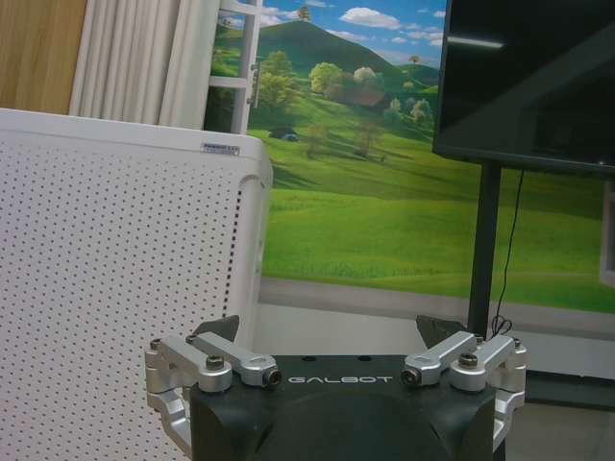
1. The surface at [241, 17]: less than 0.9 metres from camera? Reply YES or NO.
NO.
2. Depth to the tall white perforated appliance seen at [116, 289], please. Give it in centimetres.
Roughly 66.5 centimetres.
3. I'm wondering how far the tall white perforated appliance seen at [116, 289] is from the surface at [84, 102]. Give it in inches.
Roughly 26.6 inches.
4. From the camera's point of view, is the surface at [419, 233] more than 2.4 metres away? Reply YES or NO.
NO.
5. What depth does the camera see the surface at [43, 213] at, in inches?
Roughly 26.5 inches.
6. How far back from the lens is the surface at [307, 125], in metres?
Roughly 1.202 metres.
